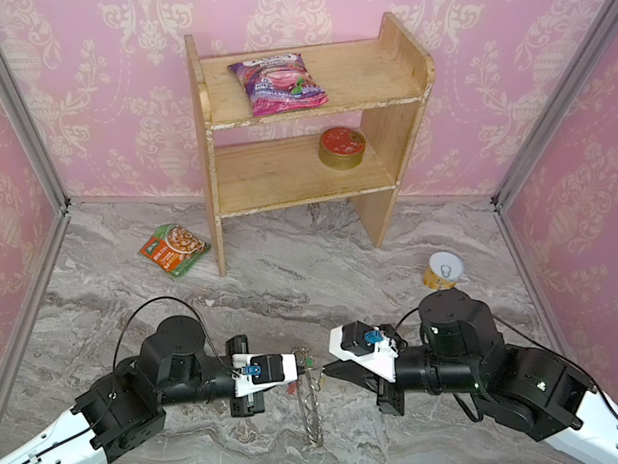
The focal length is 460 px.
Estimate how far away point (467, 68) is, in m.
0.985
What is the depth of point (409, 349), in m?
0.569
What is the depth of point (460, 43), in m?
0.942
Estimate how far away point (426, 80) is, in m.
0.789
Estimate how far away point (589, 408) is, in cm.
45.1
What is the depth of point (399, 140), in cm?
91.0
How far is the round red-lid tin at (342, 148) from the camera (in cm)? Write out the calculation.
Endpoints: (317, 148), (366, 148)
Actual size ≈ 10.6 cm
Size in pixels = 366 − 317 = 49 px
Distance = focal length × actual size ÷ size in pixels = 460 × 10.6 ÷ 49 = 99.5 cm
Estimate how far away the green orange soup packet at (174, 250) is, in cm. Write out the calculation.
Endpoints: (159, 268), (188, 231)
Actual size ≈ 11.5 cm
Size in pixels = √((188 − 159)² + (268 − 231)²) = 47 px
Distance = focal length × actual size ÷ size in pixels = 460 × 11.5 ÷ 47 = 112.6 cm
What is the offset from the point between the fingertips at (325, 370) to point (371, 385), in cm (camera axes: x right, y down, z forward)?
5.2, 0.4, -5.2
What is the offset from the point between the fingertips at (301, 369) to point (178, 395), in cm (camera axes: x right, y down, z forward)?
-15.9, 0.9, -8.3
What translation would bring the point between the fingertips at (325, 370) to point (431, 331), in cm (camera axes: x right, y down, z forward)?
9.6, -8.0, -13.7
